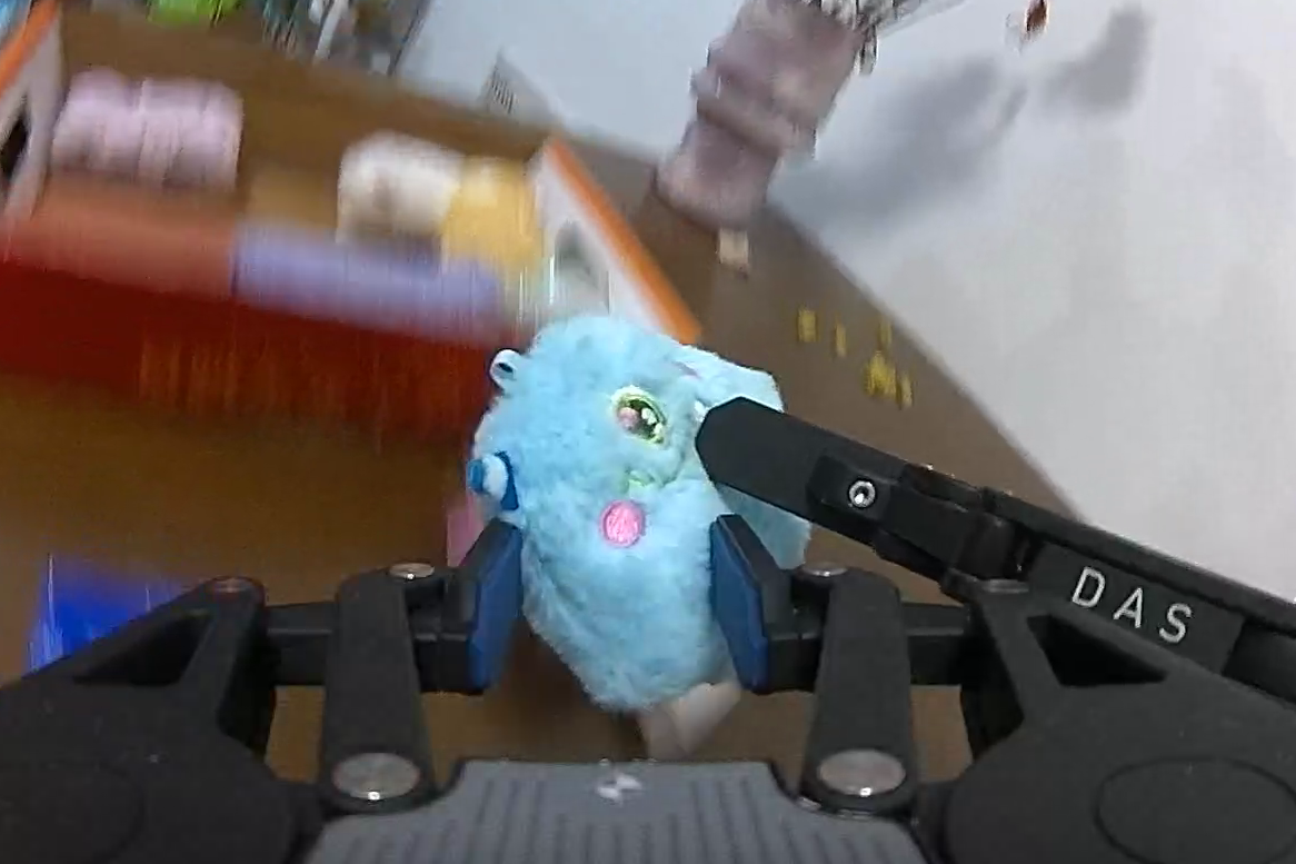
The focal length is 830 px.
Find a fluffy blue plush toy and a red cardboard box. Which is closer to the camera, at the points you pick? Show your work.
Fluffy blue plush toy: pixel (585, 458), depth ≈ 15.9 cm
Red cardboard box: pixel (55, 277), depth ≈ 22.1 cm
Comparison: 15.9 < 22.1
Closer to the camera: fluffy blue plush toy
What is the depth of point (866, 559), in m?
0.437
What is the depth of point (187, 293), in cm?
24.7
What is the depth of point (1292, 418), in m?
0.531
